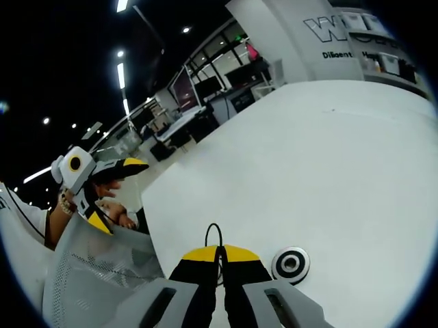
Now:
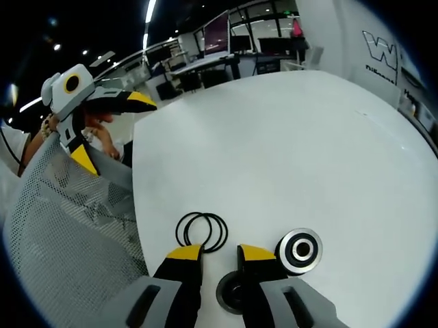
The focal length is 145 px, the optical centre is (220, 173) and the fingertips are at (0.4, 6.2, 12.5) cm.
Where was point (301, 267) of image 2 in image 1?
[289, 277]
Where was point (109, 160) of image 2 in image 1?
[128, 231]
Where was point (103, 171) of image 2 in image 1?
[124, 239]
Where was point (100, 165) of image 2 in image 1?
[120, 234]
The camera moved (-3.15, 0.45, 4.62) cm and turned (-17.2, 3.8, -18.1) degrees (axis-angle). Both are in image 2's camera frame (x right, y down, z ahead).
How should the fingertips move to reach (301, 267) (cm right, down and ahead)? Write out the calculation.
Match in image 1: (289, 277)
Lens distortion: too large to triangulate
Depth by eye ≈ 8.6 cm
Right of the camera ≈ 6.6 cm
Down from the camera ≈ 7.7 cm
Offset = (right, down, depth) − fingertips = (6.6, 7.7, 8.6) − (0.4, 6.2, 12.5) = (6.2, 1.5, -3.9) cm
Would the fingertips close on that exact spot? no
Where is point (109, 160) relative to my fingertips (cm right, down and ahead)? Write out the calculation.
Match in image 1: (128, 231)
Lens distortion: too large to triangulate
Depth by eye ≈ 22.6 cm
Right of the camera ≈ -22.1 cm
Down from the camera ≈ -2.5 cm
Offset = (right, down, depth) − fingertips = (-22.1, -2.5, 22.6) − (0.4, 6.2, 12.5) = (-22.5, -8.7, 10.1) cm
Would the fingertips close on that exact spot? no
